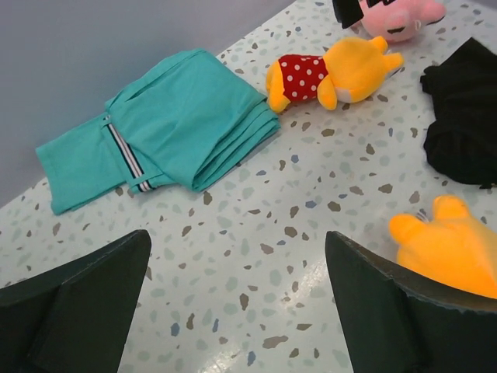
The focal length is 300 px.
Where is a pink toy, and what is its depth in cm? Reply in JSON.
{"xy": [394, 19], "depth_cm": 47.9}
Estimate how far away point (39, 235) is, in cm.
48.7
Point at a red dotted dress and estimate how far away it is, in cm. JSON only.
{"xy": [304, 71], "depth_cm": 46.0}
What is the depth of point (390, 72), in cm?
44.2
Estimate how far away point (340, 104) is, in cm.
50.7
